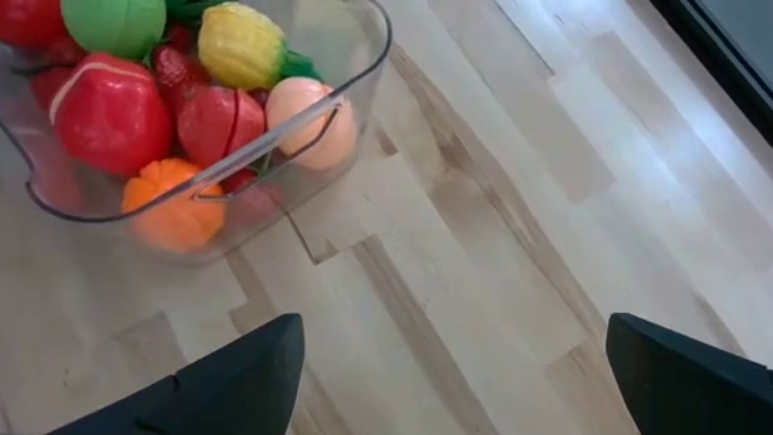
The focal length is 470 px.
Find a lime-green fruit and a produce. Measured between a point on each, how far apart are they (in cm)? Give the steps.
Lime-green fruit: at (117, 27), depth: about 25.9 cm
Produce: at (110, 120), depth: about 23.9 cm
Offset across the image: about 5.9 cm
Depth offset = 25.9 - 23.9 = 2.0 cm
Total distance = sqrt(offset across the image^2 + depth offset^2) = sqrt(5.9^2 + 2.0^2) = 6.2 cm
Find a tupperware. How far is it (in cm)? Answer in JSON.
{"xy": [337, 29], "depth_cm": 34.5}
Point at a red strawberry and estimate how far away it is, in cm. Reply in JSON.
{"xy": [179, 71], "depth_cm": 26.3}
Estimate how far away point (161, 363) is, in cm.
25.8
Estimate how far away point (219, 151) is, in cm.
24.0
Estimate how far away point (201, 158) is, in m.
0.242
